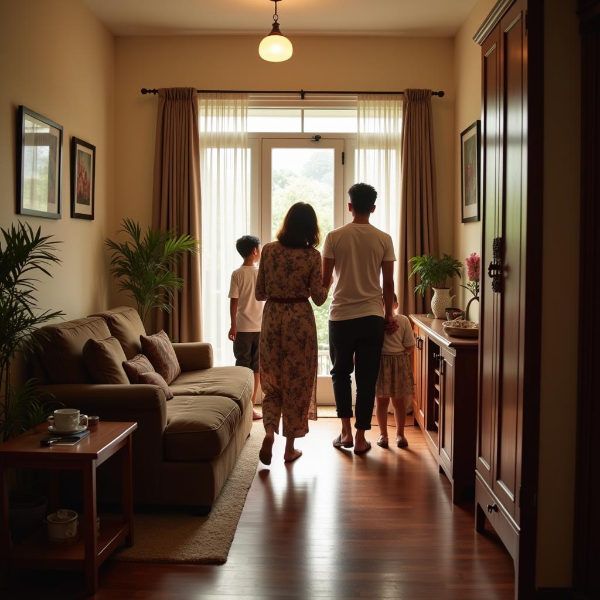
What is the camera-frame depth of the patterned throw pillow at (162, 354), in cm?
394.5
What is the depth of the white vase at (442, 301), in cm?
450.0
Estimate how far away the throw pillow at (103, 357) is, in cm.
318.8
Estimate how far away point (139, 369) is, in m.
3.43
